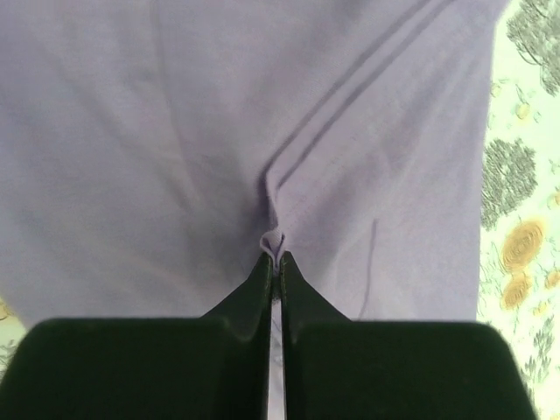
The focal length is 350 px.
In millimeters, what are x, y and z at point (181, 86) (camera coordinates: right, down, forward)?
(-36, -47, 125)

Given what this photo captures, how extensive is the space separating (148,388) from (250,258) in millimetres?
129

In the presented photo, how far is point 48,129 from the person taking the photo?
11.7cm

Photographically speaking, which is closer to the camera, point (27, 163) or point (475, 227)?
point (27, 163)

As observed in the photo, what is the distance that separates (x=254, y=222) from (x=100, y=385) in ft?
0.40

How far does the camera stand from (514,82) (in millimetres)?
185

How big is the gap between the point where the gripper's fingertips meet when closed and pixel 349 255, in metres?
0.05

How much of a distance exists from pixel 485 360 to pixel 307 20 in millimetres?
133

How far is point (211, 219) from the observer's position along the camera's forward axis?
146 millimetres

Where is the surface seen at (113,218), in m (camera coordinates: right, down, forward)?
(-0.066, 0.002, 0.135)

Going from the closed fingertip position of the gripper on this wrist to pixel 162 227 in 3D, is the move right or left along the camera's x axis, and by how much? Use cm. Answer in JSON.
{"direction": "left", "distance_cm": 4.7}

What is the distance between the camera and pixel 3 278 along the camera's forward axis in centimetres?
13.1

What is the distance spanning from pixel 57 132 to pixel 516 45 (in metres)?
0.22

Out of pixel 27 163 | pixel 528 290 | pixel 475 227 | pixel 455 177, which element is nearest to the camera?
pixel 27 163

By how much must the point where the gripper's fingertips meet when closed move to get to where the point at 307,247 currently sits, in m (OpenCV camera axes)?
(0.014, -0.003, 0.016)

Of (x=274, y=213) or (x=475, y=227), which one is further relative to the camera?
(x=475, y=227)

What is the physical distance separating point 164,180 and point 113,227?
0.092 ft

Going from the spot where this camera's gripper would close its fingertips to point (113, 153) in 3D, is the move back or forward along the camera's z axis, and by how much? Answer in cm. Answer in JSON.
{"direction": "back", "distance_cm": 2.3}

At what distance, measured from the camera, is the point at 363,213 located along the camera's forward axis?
6.65 inches

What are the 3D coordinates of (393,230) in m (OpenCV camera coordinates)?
(0.060, 0.009, 0.183)

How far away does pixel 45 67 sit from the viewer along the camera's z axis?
0.11m

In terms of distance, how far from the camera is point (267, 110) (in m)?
0.14

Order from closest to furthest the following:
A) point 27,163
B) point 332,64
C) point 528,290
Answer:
point 27,163 < point 332,64 < point 528,290

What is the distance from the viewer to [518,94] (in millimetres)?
189

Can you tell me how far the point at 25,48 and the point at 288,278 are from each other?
11.0cm

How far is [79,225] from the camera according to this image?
0.434 feet

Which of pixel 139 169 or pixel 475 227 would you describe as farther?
pixel 475 227
